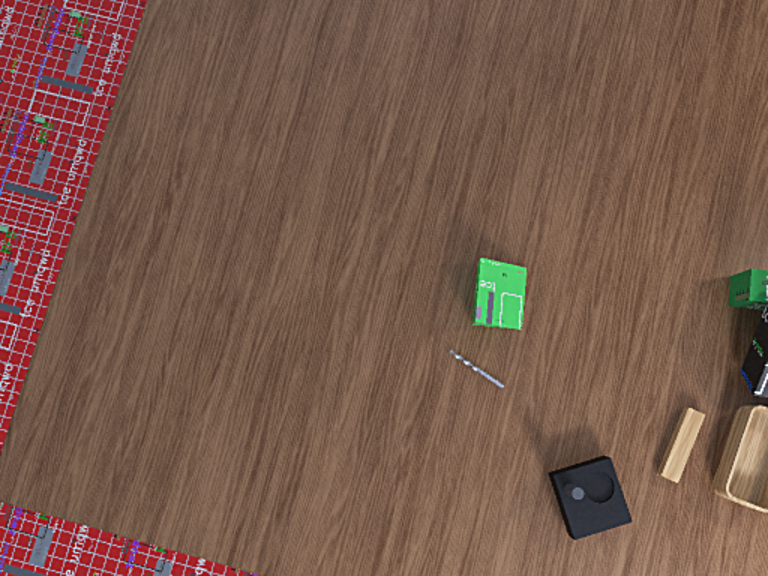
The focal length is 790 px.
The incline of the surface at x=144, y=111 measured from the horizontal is 0 deg.
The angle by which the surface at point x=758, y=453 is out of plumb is 90 deg.
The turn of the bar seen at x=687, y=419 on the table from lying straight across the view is 65 deg.
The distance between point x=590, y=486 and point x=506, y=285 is 24.3 cm.
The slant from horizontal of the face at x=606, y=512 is 0 deg.
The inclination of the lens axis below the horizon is 82 deg.
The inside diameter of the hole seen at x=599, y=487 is 3.3 cm.
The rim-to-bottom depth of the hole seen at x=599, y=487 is 0.5 cm.
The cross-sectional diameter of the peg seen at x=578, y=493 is 1.3 cm.
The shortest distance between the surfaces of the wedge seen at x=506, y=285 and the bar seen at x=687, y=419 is 20.5 cm.
